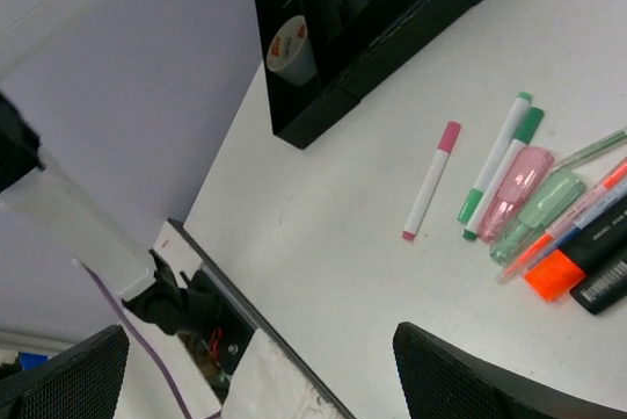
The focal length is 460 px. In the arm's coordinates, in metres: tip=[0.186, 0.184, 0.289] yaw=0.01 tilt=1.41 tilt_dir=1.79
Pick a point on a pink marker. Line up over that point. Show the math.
Pink marker: pixel (447, 142)
Where the gripper would land: (576, 399)
Gap right in the image ≈ -0.049 m
Gap up in the image ≈ 0.246 m
Image right, in the arm's axes = (cos(yaw), sin(yaw)) = (cos(0.01), sin(0.01)) = (1.000, 0.010)
Image up, in the arm's axes = (-sin(yaw), cos(yaw)) = (-0.010, 1.000)
Move = gap right × image right + gap up × image up = -0.049 × (1.000, 0.010) + 0.246 × (-0.010, 1.000) = (-0.051, 0.246) m
Goal = tip + move = (0.186, 0.184) + (-0.051, 0.246) = (0.135, 0.430) m
Distance to move = √((-0.051)² + 0.246²) = 0.251 m
Lined up before moving (within 0.02 m)? 0.251 ≥ 0.02, so no
